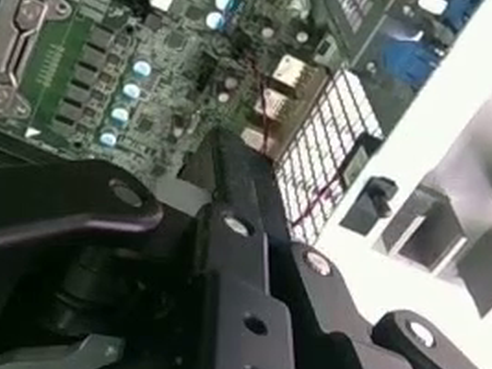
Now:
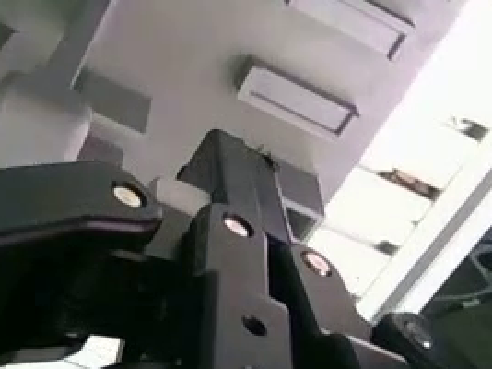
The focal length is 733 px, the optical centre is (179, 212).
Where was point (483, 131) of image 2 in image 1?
out of view
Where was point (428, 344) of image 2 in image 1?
on the gripper
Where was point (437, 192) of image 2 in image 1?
out of view
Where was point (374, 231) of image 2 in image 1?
out of view
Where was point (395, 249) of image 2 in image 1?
out of view
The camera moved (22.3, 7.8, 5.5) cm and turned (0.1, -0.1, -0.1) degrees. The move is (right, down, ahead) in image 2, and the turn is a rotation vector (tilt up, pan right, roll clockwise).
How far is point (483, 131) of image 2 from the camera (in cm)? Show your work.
In image 1: out of view, so can't triangulate
Estimated depth ≈ 36.8 cm
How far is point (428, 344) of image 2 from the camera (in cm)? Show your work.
In image 1: it moves with the camera, so can't triangulate
Estimated depth ≈ 11.9 cm
